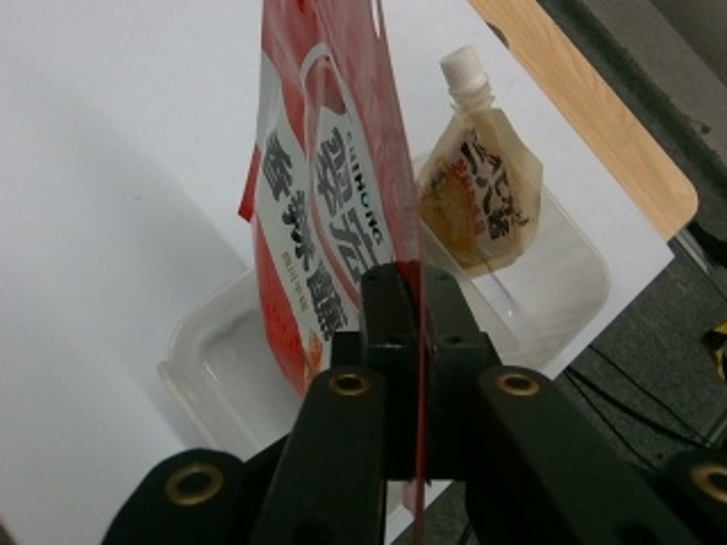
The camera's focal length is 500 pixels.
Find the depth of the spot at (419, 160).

Roughly 37.7 cm

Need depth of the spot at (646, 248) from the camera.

Roughly 41.9 cm

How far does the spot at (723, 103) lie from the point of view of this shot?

Roughly 137.1 cm

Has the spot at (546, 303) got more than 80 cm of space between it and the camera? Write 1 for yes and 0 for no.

0

